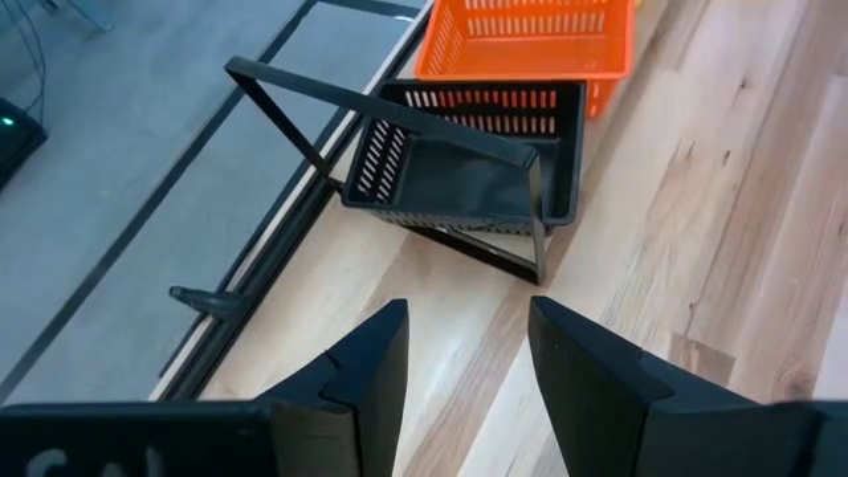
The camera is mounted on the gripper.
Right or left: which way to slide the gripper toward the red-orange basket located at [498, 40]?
Right, that's it.
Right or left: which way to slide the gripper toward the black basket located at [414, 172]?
Left, that's it.
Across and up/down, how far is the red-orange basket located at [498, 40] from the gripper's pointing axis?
The gripper should go 5.5 centimetres to the right and 9.7 centimetres up.
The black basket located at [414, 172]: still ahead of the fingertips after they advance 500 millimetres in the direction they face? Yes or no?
no
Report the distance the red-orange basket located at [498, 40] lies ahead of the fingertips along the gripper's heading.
I'd say 34.5 centimetres.
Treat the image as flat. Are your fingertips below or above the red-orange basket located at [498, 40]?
In the image, the fingertips are below the red-orange basket located at [498, 40].
